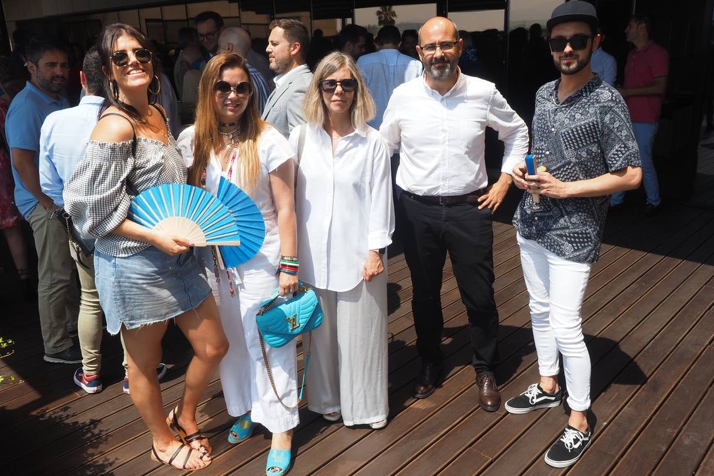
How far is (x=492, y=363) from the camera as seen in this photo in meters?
2.89

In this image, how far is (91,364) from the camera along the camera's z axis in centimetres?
307

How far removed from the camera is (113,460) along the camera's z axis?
2.54m

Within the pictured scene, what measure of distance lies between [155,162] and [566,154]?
155cm

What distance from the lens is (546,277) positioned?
2517mm

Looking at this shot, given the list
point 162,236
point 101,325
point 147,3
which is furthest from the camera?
point 147,3

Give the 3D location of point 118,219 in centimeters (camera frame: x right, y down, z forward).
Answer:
(-82, -7, 201)

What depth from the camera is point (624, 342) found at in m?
3.33

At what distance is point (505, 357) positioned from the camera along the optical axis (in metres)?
3.23

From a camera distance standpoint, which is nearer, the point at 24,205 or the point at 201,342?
the point at 201,342

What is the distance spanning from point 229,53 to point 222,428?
1.67 metres

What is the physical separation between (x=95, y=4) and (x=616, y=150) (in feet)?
39.3

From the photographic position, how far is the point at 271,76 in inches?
221

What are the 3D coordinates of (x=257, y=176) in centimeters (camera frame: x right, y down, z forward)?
(-37, -23, 219)

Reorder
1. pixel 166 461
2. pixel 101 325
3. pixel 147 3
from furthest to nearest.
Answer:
pixel 147 3, pixel 101 325, pixel 166 461

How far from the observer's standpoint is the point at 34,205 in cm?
323

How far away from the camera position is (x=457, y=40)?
2505 mm

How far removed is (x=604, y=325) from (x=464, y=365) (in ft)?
3.25

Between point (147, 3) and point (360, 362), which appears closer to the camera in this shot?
point (360, 362)

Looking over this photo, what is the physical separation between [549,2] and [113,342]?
210 inches

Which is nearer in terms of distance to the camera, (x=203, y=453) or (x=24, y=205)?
(x=203, y=453)

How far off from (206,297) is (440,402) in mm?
1283

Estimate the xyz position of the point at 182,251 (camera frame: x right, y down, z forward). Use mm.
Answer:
(-605, 46, 2032)
